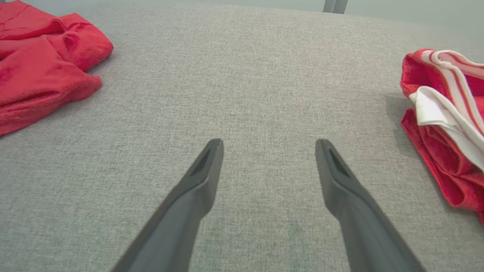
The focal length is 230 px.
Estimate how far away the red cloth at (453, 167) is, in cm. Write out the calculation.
Physical size ≈ 2.5 cm
Opposite edges: (435, 179), (468, 159)
Apparent size = √((468 − 435)² + (179 − 159)²) = 39 px
Distance = focal length × physical size ÷ apparent size = 230 × 2.5 ÷ 39 = 14.7 cm
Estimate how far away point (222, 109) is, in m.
0.194
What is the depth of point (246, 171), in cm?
15.9
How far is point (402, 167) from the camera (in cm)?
16.9
